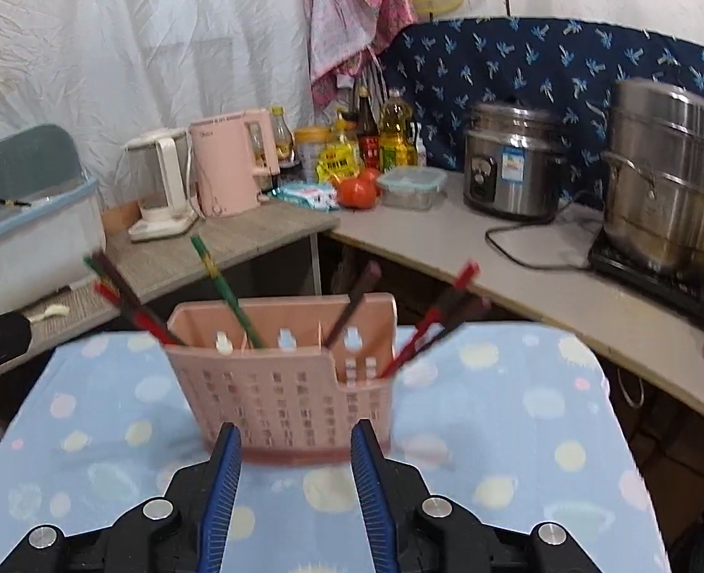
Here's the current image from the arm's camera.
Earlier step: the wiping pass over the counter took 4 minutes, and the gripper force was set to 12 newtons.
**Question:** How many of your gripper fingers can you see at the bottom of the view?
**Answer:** Two fingers

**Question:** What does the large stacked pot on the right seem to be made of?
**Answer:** It seems to be made of shiny metal, probably stainless steel.

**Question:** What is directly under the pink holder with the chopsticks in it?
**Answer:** A light blue spotted tablecloth

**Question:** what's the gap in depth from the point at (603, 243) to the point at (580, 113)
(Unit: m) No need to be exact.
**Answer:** Roughly 0.20 m.

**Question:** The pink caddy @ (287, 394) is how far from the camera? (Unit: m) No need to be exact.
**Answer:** Somewhere near 0.30 m.

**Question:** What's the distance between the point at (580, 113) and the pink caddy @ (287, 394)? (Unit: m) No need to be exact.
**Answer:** approx 1.03 m

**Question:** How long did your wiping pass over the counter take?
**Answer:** 4 minutes

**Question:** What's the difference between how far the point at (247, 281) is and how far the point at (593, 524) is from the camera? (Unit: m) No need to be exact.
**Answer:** The point at (247, 281) is farther by 0.86 m.

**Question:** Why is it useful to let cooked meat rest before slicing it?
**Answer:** Resting helps the meat keep more of its juices when it is cut.

